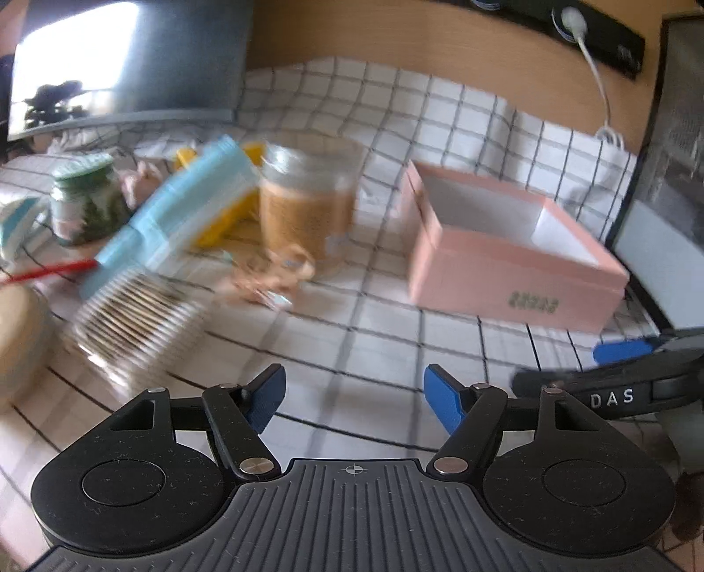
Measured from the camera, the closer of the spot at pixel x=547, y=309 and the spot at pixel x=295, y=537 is the spot at pixel x=295, y=537.
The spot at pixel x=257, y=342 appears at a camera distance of 19.5 cm.
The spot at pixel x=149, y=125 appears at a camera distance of 44.1 cm.
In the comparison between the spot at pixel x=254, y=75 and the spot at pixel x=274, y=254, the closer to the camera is the spot at pixel x=274, y=254.
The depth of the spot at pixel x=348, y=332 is 21.6 cm.
